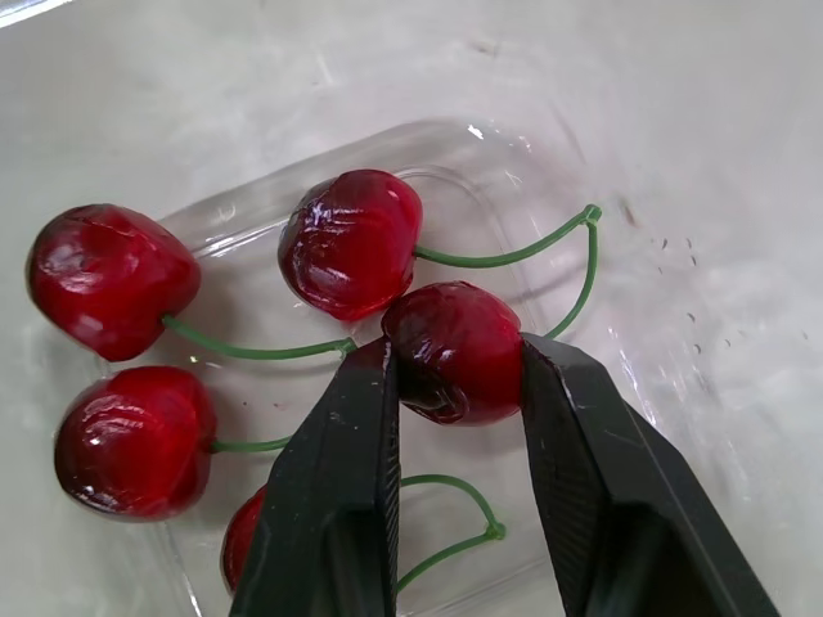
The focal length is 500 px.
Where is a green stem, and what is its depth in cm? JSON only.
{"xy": [318, 347], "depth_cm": 11.9}
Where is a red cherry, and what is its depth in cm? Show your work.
Pixel: (107, 270)
Opposite edges: (50, 223), (160, 321)
Apparent size = sqrt((160 - 50)**2 + (321 - 223)**2) = 147 px
Actual size ~ 2.7 cm
Depth = focal length * actual size / apparent size = 500 * 2.7 / 147 = 9.2 cm
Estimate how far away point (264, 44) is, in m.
0.123
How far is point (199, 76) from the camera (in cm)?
12.2
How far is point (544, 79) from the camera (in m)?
0.123
